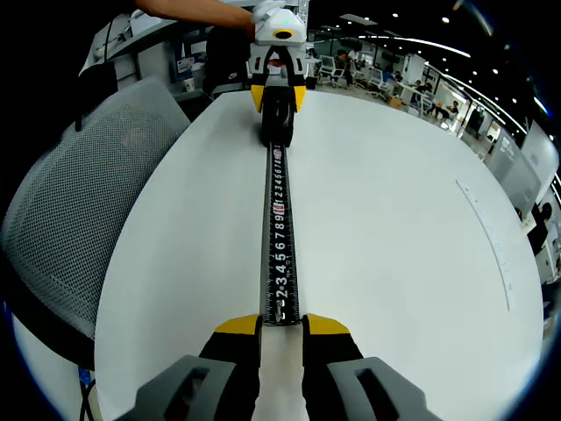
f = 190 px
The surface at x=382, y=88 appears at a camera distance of 117.8 in.
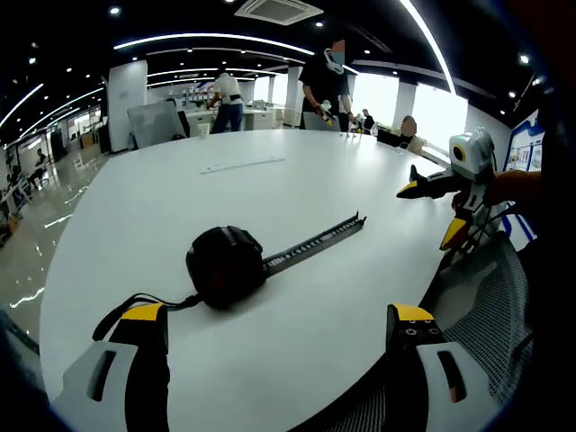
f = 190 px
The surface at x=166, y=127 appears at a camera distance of 39.9 in.
